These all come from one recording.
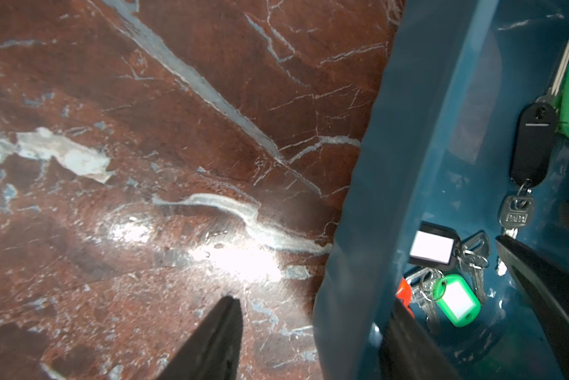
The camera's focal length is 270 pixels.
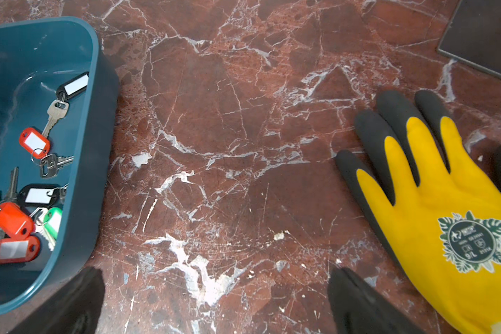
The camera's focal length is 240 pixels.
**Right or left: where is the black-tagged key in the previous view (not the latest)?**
right

